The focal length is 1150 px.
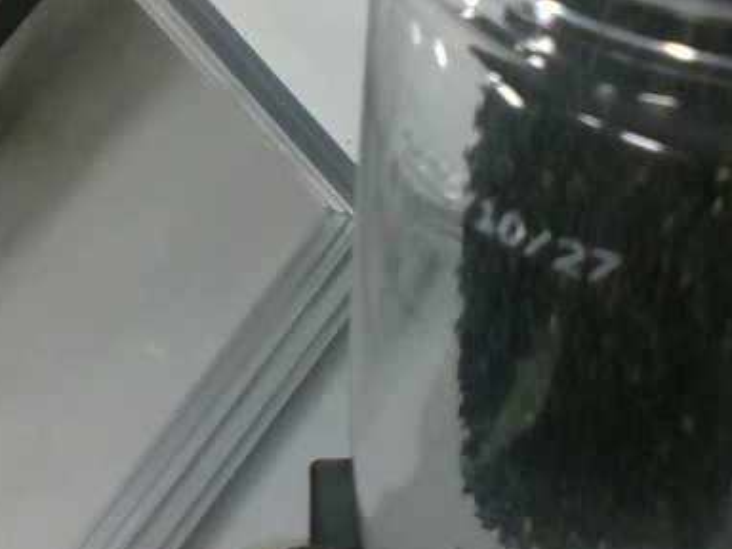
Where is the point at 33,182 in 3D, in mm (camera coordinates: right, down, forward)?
(-516, -144, 1778)

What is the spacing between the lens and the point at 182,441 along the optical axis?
1.050 meters

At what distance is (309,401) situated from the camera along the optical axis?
106.9cm

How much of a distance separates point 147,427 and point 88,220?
18.68 inches

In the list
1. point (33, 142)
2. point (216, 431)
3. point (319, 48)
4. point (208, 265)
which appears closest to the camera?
point (319, 48)

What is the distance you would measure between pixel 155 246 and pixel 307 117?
476 mm

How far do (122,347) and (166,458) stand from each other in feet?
1.092

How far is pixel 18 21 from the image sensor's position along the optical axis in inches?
31.14

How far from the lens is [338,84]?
734 millimetres

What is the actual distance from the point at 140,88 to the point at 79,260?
36.1 centimetres

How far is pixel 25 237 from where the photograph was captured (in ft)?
5.495

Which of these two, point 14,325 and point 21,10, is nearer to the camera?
point 21,10

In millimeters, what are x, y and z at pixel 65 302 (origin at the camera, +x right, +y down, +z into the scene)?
(-393, 36, 1497)

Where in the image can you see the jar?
(626, 284)

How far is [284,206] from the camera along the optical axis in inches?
53.04

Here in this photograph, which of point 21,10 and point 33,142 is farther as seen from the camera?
point 33,142

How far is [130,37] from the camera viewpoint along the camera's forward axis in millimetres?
1925

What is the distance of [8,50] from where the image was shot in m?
2.214
